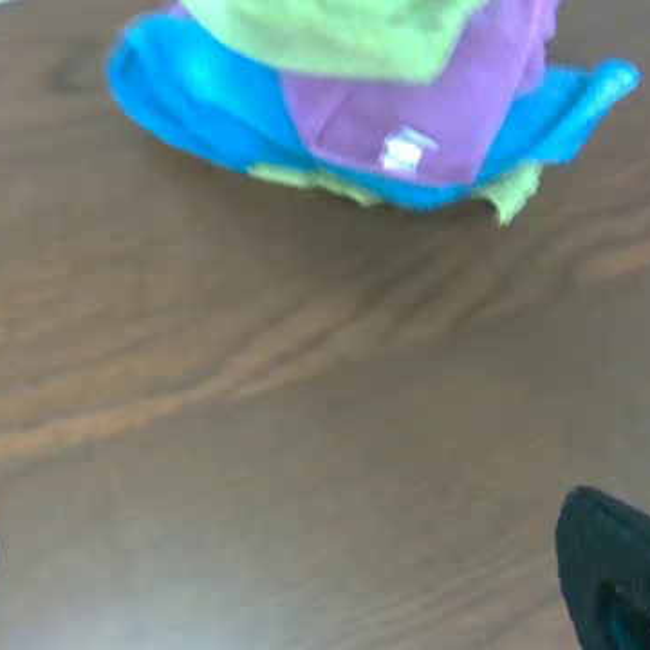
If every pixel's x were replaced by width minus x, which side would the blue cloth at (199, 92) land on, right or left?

right

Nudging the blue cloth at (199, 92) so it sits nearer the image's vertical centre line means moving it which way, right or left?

right

